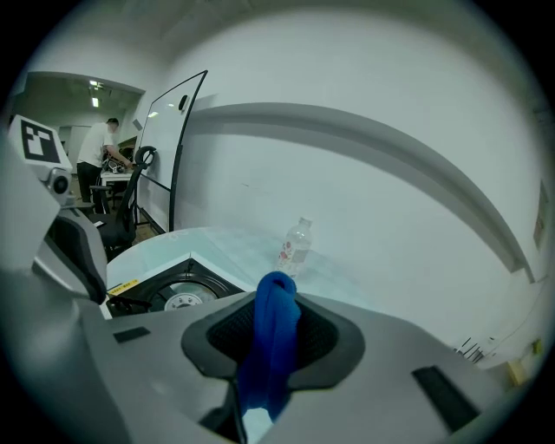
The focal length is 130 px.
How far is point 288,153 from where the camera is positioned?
2.351 ft

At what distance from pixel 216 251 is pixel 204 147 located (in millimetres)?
992

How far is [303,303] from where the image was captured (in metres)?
0.077

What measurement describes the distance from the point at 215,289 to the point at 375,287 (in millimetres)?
873

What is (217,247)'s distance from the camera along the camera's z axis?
0.509 m

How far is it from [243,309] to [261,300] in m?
0.014

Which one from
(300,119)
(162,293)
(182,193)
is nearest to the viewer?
(162,293)

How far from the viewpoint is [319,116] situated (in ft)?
1.797

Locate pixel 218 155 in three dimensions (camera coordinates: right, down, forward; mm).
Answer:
(-469, -560, 911)

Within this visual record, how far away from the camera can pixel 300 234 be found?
0.382m

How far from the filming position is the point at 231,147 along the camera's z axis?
855mm

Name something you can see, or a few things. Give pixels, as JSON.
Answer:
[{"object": "person", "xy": [91, 156]}]

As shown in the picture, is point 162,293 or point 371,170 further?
point 371,170

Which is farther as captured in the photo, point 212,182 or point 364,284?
point 212,182

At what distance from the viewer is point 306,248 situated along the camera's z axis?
1.285 ft

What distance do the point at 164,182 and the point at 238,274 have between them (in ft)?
3.037

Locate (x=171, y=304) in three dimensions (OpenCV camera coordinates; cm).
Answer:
(-18.0, 13.3, 16.6)

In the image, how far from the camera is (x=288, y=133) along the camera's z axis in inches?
27.08
